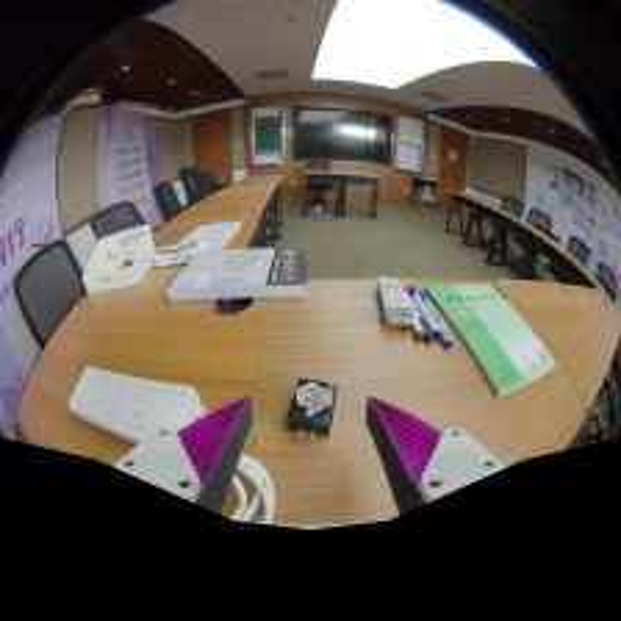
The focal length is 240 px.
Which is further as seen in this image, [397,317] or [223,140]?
[223,140]

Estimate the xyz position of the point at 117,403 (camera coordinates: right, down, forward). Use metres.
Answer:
(-0.237, 0.115, 0.206)

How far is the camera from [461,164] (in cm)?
461.5

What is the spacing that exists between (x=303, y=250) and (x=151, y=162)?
4478 millimetres

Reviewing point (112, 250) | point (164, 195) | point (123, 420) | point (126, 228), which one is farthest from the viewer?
point (164, 195)

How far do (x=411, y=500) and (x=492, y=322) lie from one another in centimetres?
44.0

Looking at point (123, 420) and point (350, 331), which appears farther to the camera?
point (350, 331)

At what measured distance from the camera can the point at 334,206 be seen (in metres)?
4.30

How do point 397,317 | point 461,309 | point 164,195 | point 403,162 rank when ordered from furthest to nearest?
1. point 403,162
2. point 164,195
3. point 461,309
4. point 397,317

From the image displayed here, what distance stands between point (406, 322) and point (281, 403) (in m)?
0.23

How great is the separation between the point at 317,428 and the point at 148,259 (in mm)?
627

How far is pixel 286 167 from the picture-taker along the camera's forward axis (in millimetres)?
4651

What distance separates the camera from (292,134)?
13.764 feet

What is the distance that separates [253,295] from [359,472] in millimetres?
342

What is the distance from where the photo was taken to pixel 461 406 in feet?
0.82

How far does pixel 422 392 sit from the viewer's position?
0.28m

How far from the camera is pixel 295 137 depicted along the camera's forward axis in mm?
4226

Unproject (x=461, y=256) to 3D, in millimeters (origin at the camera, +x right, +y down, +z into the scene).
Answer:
(1937, -684, 2632)

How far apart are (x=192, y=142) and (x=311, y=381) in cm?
612.9

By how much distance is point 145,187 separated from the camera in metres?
3.02

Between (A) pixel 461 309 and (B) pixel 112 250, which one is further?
(B) pixel 112 250

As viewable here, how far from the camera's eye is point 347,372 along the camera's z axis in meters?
0.31

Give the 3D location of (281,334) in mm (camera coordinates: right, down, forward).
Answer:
(-45, 37, 369)
